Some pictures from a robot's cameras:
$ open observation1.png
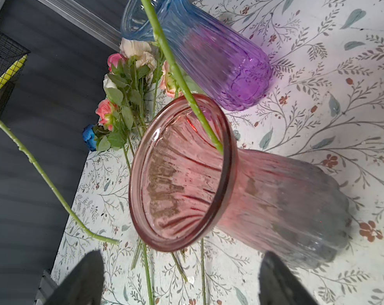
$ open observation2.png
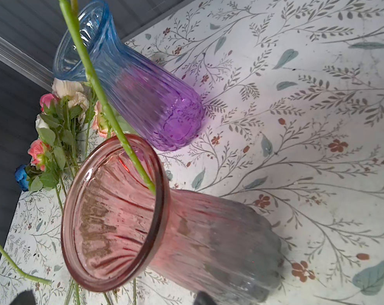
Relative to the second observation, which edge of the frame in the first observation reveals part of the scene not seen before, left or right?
left
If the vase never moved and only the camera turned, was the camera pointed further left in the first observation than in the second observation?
yes
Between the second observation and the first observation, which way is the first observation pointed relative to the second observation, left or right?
left
